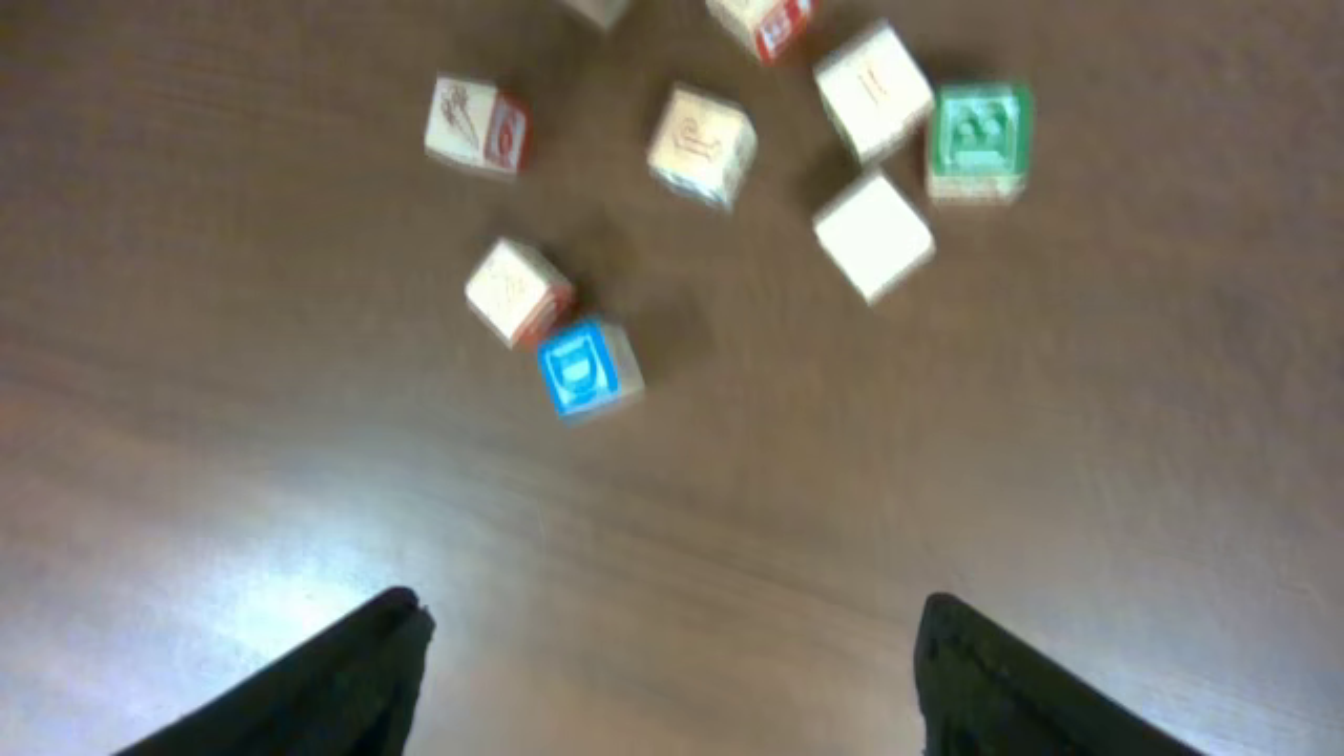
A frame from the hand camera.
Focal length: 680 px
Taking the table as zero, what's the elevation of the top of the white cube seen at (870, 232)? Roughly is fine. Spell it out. Three centimetres.
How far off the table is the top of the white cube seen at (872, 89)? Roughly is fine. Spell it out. Three centimetres.
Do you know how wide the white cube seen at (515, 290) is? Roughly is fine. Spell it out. Four centimetres.
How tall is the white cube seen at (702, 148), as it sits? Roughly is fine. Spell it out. Three centimetres.
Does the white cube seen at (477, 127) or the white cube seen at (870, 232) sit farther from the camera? The white cube seen at (477, 127).
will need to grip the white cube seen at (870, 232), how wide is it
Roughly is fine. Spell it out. Three centimetres.
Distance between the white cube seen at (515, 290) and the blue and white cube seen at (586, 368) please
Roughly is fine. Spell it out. Five centimetres.
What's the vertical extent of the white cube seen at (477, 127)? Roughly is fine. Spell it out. Three centimetres.
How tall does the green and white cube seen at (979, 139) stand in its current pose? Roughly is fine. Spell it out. Three centimetres.
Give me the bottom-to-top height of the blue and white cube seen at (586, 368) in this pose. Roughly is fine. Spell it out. Three centimetres.
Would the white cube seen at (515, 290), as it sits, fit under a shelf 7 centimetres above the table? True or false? True.
